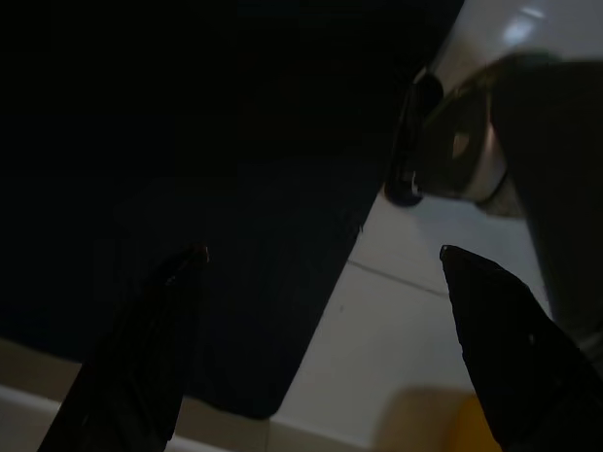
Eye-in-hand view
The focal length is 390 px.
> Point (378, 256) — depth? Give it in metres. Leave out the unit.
0.537
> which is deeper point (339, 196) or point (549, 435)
point (339, 196)
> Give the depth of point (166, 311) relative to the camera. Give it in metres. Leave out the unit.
0.078
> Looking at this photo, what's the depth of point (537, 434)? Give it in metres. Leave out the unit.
0.070
